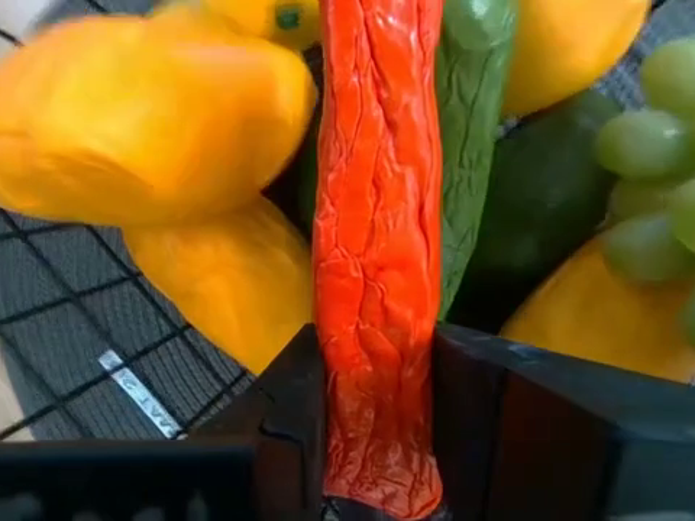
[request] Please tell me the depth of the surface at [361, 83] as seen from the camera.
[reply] Around 3.2 inches.
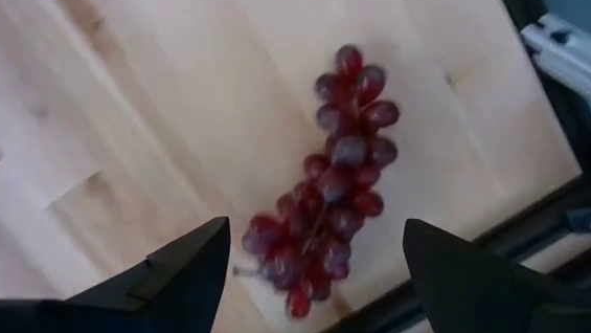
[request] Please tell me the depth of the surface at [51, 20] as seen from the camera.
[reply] Around 8.0 inches.
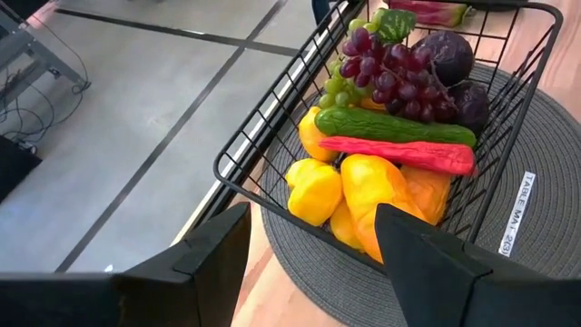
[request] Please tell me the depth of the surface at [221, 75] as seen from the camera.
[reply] Around 79.3 inches.
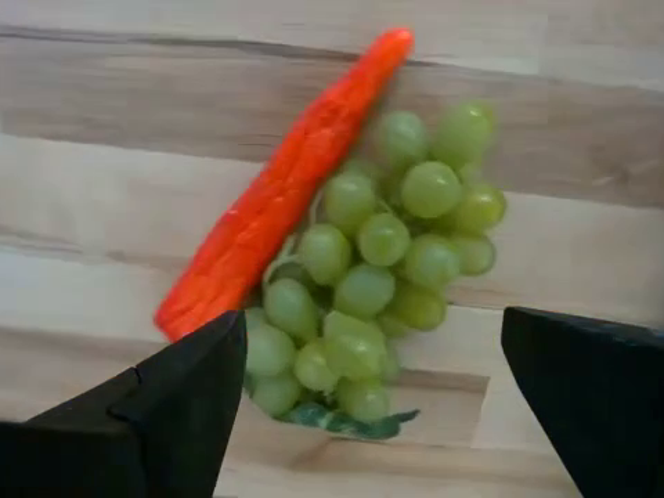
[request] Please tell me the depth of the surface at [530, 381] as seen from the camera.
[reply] Around 3.7 inches.
